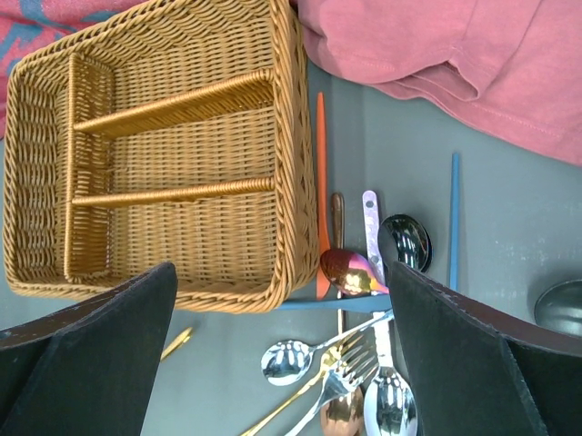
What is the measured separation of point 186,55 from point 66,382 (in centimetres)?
39.1

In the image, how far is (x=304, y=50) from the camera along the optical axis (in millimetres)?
323

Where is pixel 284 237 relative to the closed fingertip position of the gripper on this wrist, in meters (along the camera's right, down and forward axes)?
(-0.001, -0.008, 0.119)

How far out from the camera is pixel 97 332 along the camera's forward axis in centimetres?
8.6

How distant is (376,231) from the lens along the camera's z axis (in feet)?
0.970

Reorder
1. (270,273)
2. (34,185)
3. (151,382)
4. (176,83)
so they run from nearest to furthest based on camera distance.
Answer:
(151,382)
(270,273)
(176,83)
(34,185)

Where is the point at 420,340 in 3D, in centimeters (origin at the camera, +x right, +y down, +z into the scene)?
(4.2, 3.8, 11.4)

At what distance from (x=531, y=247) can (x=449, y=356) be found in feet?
0.679

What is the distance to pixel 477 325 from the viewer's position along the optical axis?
3.28 inches

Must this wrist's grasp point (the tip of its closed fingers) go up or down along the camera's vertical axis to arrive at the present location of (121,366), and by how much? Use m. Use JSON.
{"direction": "down", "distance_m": 0.021}

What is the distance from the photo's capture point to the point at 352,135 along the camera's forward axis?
31.5 centimetres

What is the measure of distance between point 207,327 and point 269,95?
0.790 feet

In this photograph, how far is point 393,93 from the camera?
286mm

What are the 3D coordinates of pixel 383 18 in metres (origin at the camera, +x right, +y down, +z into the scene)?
(0.074, -0.162, 0.282)

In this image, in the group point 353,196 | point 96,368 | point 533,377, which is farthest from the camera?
point 353,196

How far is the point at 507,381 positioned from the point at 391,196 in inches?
9.39

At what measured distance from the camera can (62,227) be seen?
0.469 metres

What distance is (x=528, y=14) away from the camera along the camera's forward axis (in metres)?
0.252

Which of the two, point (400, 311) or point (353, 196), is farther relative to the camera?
point (353, 196)

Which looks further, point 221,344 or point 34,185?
point 34,185

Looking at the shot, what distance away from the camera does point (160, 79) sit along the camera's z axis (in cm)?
41.0

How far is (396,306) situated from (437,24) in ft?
0.800

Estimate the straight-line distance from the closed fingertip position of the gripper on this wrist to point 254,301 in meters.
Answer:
0.141

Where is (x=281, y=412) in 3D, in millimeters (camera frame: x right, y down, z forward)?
(-9, 181, 333)

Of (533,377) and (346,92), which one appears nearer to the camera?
(533,377)

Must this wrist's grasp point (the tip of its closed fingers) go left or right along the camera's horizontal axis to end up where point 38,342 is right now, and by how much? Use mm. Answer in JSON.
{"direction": "left", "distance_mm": 45}

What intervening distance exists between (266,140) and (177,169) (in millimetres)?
114
